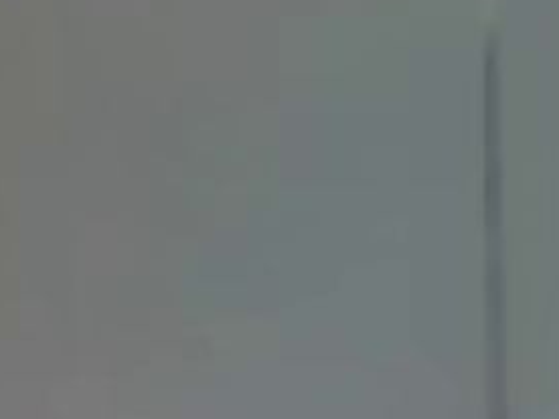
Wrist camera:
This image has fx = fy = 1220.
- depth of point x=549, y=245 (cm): 78
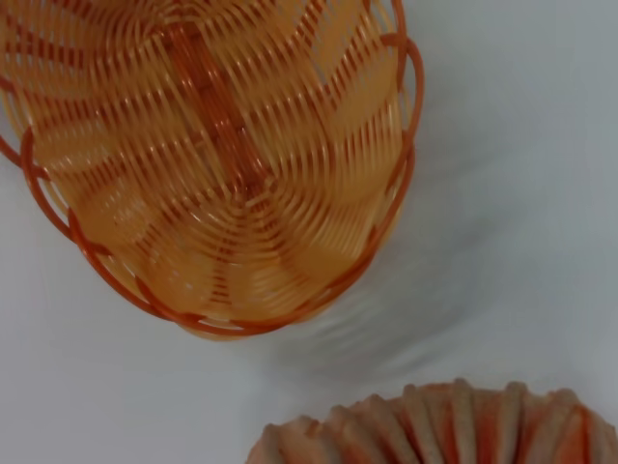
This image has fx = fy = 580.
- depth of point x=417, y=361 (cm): 20
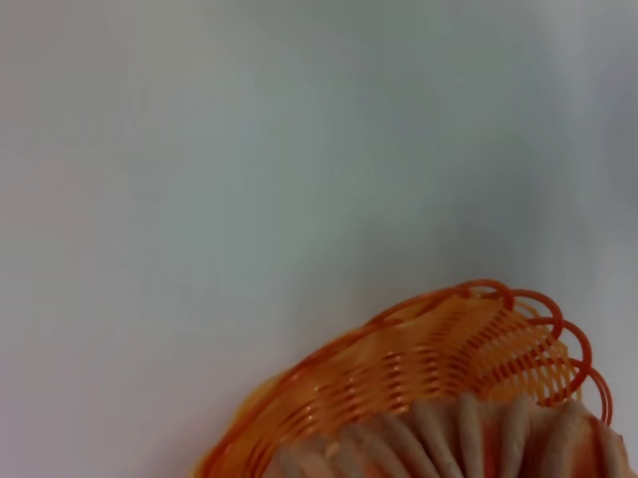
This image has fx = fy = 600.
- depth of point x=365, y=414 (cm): 22
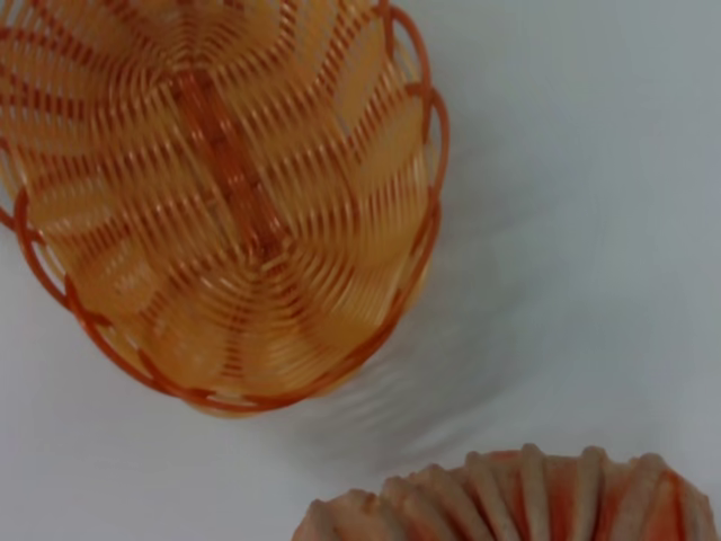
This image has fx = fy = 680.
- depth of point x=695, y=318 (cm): 22
